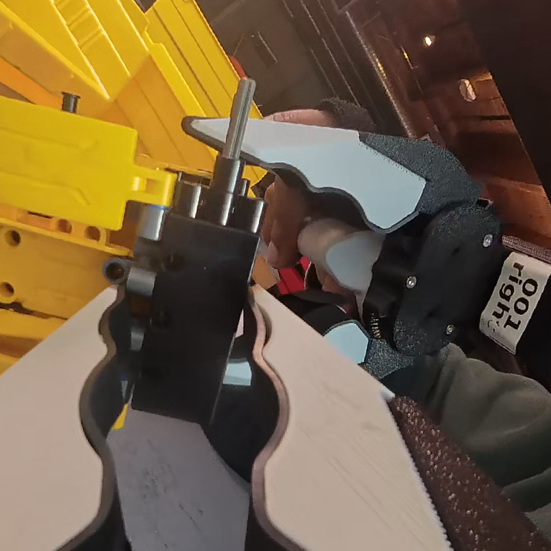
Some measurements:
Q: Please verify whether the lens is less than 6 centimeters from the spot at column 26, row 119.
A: nope
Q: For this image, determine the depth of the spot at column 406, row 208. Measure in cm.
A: 22.7 centimeters from the camera.
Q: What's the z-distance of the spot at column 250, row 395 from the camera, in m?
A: I'd say 0.458 meters.
